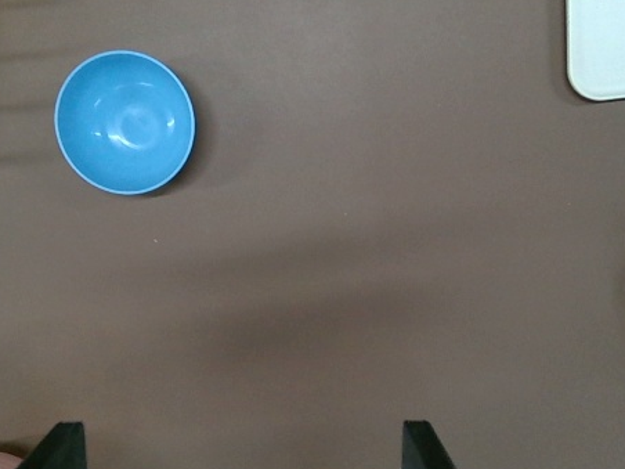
Along the camera's viewing axis, the surface at (367, 375) is 24.1 in out.
The photo places the surface at (484, 359) at a depth of 24.1 in.
The range from the camera to the surface at (163, 307) is 23.1 in.
Of the surface at (255, 58) and the surface at (611, 433), the one with the larger depth is the surface at (611, 433).
The distance from the camera to the surface at (347, 244) is 22.8 in.
